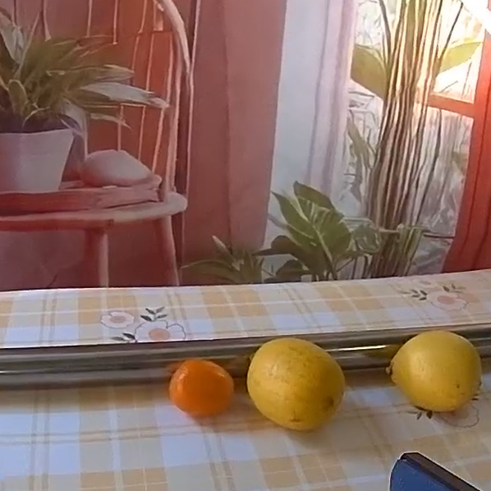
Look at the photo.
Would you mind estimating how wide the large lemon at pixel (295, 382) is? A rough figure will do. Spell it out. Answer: Sixty millimetres
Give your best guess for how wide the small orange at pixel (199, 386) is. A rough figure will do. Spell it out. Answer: Forty millimetres
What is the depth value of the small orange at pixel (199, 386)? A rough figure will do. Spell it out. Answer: Three hundred seventy-seven millimetres
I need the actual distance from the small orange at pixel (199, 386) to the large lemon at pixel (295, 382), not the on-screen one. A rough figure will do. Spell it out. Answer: Sixty millimetres
